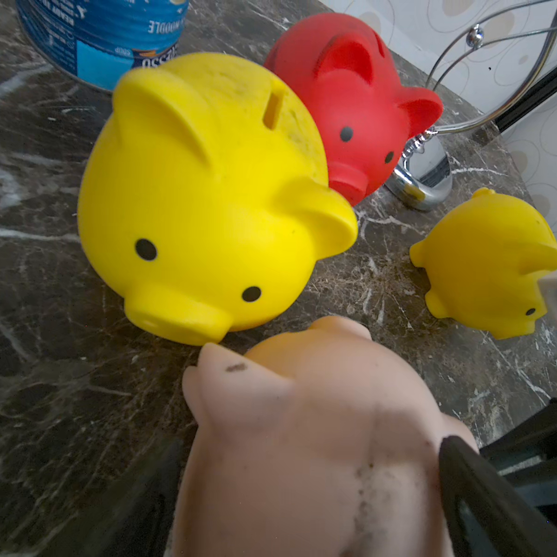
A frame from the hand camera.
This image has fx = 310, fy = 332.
Prompt: Need to know: does aligning with the large yellow piggy bank near 212,215 require a leftward move of the jaws? True or false?
Response: true

Prompt: Relative to the fingertips, is the blue-labelled tin can or the pale pink piggy bank near 311,474 nearer? Tell me briefly.
Response: The answer is the pale pink piggy bank.

Prompt: The large yellow piggy bank near 212,215: does the gripper go up or down in its camera picture to point straight at it? Tell me briefly.
Response: Go up.

Prompt: Along the gripper's pointing direction, how far is the fingertip plane from the large yellow piggy bank near 212,215? Tell me briefly.
Response: 37 mm along the approach axis.

